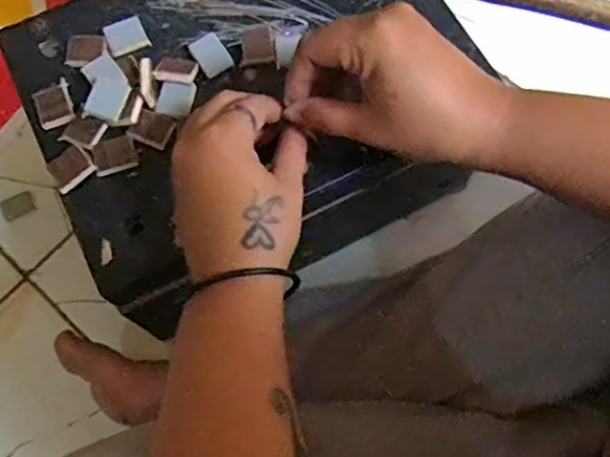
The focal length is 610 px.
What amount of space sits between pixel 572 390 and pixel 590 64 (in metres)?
0.364

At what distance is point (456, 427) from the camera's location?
0.374 metres

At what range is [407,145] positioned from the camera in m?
0.303

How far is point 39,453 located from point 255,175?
0.973ft

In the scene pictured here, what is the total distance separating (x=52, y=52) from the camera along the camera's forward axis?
0.400 m

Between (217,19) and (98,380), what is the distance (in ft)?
0.813

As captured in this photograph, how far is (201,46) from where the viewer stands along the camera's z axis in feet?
1.298

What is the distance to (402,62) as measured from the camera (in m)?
0.288

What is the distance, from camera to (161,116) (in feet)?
1.240

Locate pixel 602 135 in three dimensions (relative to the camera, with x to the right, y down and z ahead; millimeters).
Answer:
(135, -42, 279)

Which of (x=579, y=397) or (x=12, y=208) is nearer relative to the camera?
(x=579, y=397)

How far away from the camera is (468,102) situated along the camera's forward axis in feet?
0.956

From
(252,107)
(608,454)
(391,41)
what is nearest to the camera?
(391,41)

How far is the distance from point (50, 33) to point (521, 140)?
30.9 cm

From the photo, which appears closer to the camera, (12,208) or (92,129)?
(92,129)

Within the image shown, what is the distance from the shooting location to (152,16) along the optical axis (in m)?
0.410

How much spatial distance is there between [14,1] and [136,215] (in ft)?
1.093

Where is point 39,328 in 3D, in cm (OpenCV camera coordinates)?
(-20.7, 7.8, 47.8)

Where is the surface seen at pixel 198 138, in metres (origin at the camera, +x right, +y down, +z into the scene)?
(-0.053, -0.045, 0.304)

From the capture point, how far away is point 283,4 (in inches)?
16.19

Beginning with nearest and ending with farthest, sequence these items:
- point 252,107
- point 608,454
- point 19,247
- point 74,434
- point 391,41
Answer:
1. point 391,41
2. point 252,107
3. point 608,454
4. point 74,434
5. point 19,247

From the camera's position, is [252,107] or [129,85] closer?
[252,107]
